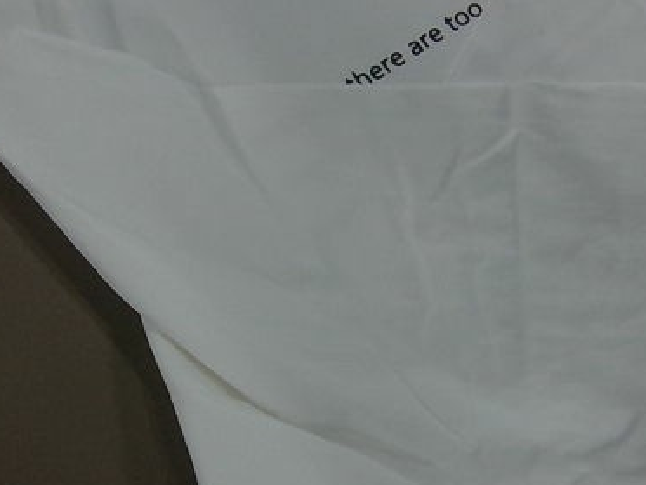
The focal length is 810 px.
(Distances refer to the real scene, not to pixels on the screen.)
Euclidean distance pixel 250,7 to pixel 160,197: 9.5 centimetres
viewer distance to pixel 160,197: 31.8 centimetres
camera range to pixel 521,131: 35.2 centimetres
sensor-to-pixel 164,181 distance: 32.1 centimetres
